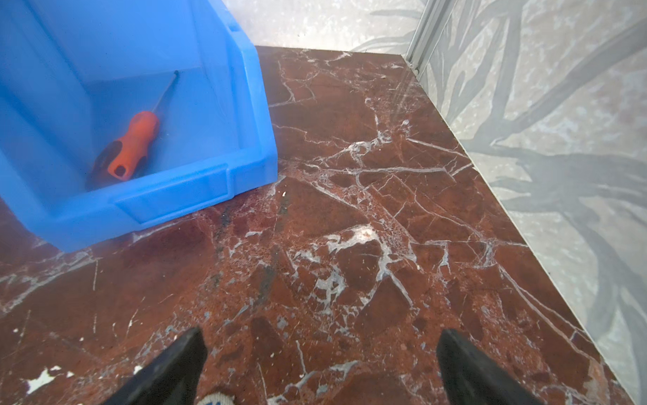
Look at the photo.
- Between the point at (x=569, y=6) and the point at (x=471, y=305), what's closest to the camera?
= point at (x=471, y=305)
- Locate the bin and estimate the distance from the camera (inches).
= (x=252, y=111), 6.8 in
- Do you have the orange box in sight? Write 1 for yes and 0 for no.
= 0
- Where along the depth axis is the point at (x=97, y=94), counting from the camera, in inches? Digits only.
= 10.3
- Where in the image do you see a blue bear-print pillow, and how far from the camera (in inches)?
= can't see any blue bear-print pillow
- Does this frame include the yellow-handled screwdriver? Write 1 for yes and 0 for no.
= 0
- Is a screwdriver visible? Write 1 for yes and 0 for no.
= 1
